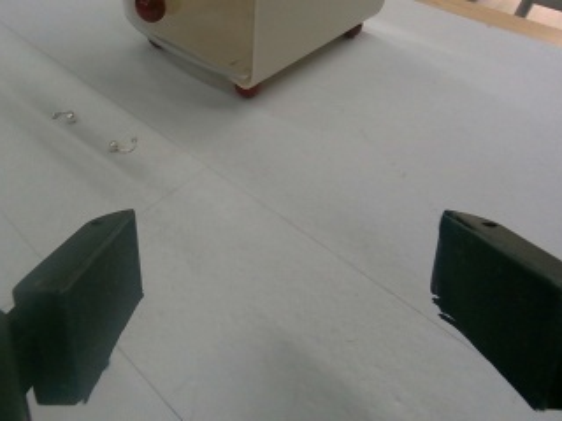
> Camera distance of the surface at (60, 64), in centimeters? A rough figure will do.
Looks like 26 cm.
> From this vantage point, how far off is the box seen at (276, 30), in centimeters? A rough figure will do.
Close to 22 cm.
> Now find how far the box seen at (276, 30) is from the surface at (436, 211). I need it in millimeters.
roughly 133 mm
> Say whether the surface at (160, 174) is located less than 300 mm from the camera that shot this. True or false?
true
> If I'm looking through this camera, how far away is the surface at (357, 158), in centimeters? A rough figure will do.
Depth: 22 cm.
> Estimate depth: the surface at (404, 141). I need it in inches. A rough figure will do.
The camera is 9 in from the surface at (404, 141).
